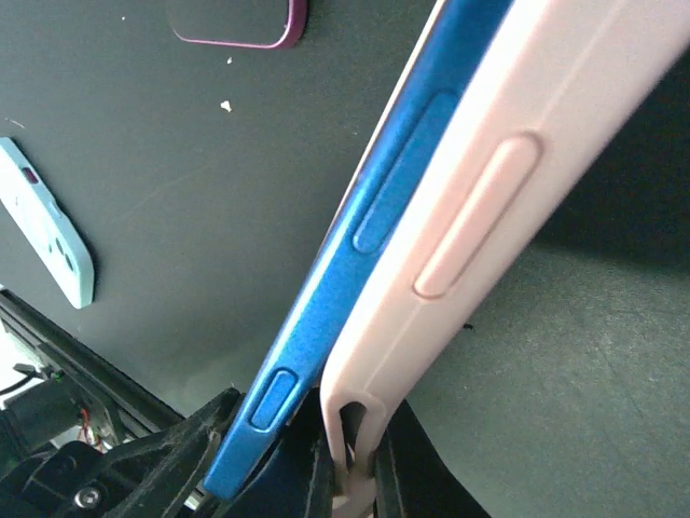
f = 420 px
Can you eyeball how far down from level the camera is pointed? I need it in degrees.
46

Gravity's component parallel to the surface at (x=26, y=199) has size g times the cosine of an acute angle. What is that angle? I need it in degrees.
87

